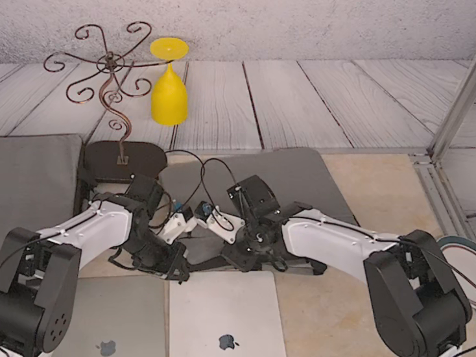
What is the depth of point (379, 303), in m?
0.564
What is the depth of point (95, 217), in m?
0.687
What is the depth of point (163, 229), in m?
0.916
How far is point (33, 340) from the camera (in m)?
0.549
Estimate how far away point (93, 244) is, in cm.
64.6
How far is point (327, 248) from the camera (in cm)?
65.3
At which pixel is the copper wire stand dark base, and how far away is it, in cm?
(123, 160), 119.2 cm
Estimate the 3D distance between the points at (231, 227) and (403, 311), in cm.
39.1
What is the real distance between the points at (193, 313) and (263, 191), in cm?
28.7
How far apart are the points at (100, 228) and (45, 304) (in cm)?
15.5
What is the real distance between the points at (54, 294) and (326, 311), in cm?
60.4
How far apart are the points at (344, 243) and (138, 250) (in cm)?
36.1
